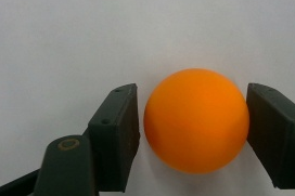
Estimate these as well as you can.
Operator: I'd like to know the width of the ball near x=195, y=127.
a. 4 cm b. 2 cm
Robot: a. 4 cm
